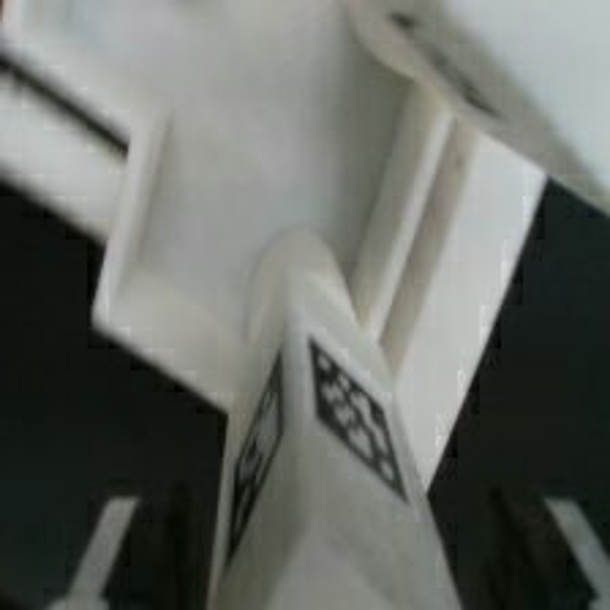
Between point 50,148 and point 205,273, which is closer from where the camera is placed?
point 50,148

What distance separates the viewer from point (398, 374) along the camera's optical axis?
12.8cm

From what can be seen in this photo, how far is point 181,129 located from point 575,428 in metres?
0.16

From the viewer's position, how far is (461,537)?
0.575 feet

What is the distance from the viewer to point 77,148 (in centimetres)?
12.3

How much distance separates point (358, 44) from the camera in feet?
0.44

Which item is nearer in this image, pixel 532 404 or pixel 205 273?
pixel 205 273

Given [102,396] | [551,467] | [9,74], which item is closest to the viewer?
[9,74]

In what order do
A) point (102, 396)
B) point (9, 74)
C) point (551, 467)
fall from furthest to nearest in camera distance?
point (551, 467)
point (102, 396)
point (9, 74)

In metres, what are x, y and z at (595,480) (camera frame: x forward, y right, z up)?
(0.177, 0.117, -0.042)

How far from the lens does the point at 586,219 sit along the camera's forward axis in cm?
15.4

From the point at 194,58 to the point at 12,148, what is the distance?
0.170 ft

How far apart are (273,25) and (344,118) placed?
2.7 centimetres

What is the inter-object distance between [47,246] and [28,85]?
29mm

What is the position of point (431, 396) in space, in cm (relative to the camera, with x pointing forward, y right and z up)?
(12.9, 3.7, -1.6)

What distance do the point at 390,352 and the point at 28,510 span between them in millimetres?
130

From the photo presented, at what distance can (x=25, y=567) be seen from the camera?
6.18 inches

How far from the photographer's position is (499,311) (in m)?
0.16

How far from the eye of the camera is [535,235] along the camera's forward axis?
0.15 metres

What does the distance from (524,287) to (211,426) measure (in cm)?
11.6

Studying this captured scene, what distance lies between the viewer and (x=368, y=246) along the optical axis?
0.460 feet

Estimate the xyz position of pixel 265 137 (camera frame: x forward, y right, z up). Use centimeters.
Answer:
(13.6, -1.4, 2.9)
